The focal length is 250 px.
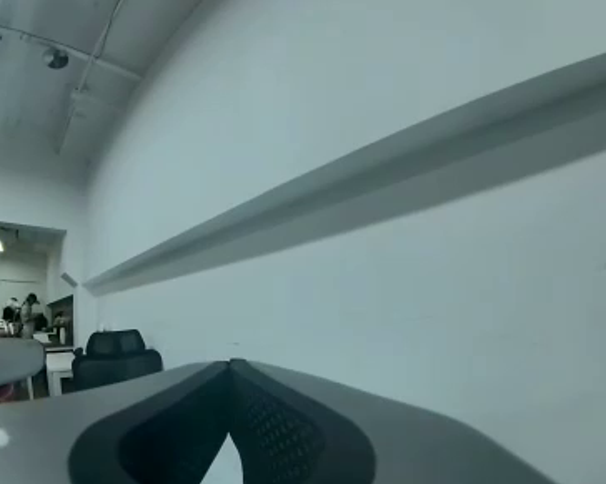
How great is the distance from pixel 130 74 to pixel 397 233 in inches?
87.11

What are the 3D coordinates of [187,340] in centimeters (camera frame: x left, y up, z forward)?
(57.0, -51.1, 113.5)

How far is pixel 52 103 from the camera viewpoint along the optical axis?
1.517 m

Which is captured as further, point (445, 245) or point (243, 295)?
point (243, 295)

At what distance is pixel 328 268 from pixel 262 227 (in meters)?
0.320

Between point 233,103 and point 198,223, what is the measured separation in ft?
1.681

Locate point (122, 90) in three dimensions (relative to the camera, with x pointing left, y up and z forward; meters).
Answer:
(1.495, 1.372, 1.627)

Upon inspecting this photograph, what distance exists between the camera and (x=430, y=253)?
0.680 m

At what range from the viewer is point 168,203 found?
42.80 inches

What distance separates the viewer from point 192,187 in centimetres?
99.9

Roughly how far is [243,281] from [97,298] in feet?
6.914

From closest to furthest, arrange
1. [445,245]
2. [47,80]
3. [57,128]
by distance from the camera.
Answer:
[445,245] → [47,80] → [57,128]

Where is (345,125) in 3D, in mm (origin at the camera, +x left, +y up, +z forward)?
(-124, 313, 666)

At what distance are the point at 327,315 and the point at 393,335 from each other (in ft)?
0.689

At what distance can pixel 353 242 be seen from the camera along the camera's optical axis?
0.792 metres

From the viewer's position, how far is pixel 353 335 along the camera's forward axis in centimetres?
75.3

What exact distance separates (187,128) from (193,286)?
0.797 m

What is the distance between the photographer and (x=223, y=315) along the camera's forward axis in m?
1.024

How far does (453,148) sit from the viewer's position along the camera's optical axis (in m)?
0.668

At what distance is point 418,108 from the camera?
22.46 inches

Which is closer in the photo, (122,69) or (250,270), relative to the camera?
(250,270)

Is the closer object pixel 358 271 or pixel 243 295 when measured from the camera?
pixel 358 271

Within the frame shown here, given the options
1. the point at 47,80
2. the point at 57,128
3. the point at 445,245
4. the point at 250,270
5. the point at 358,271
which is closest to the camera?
the point at 445,245
